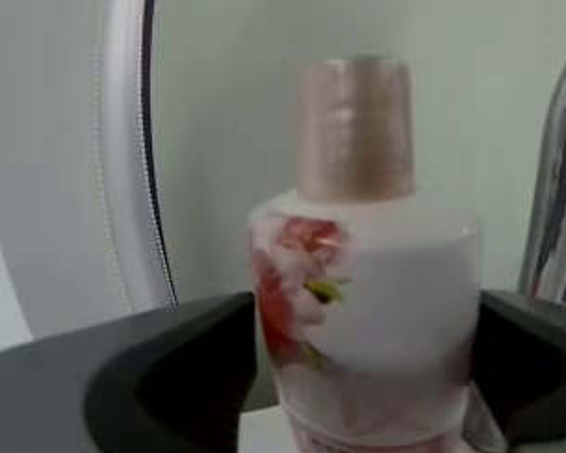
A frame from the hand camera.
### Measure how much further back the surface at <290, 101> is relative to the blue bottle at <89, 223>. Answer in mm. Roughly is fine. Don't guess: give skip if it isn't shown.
skip

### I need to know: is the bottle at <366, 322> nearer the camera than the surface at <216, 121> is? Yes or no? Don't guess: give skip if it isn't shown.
Yes

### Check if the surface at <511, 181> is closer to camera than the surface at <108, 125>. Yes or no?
No

